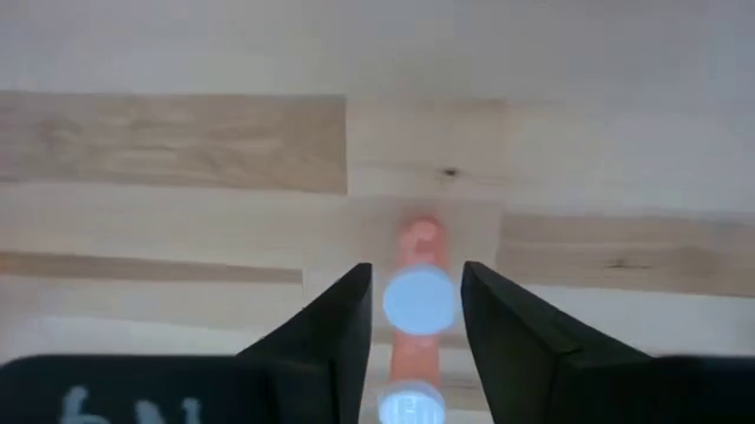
Q1. Tell me the distance from the camera to the white cap located at (413,405). Tell me briefly.
A1. Estimated at 14.7 cm.

